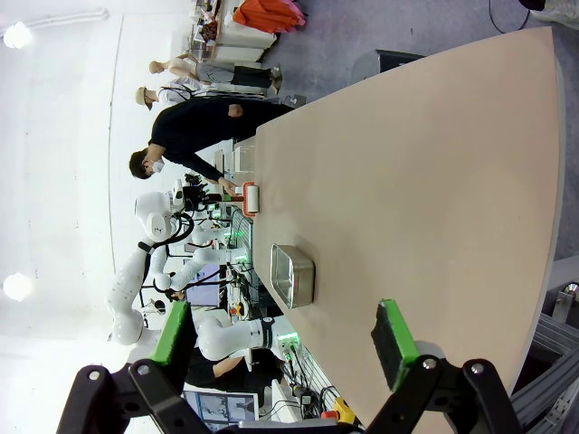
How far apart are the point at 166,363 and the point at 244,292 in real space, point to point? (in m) 2.43
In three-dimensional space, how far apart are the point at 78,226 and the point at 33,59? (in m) 2.84
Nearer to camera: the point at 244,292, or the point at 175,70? point at 244,292
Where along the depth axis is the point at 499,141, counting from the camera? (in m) 0.27
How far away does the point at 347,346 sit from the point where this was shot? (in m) 0.58
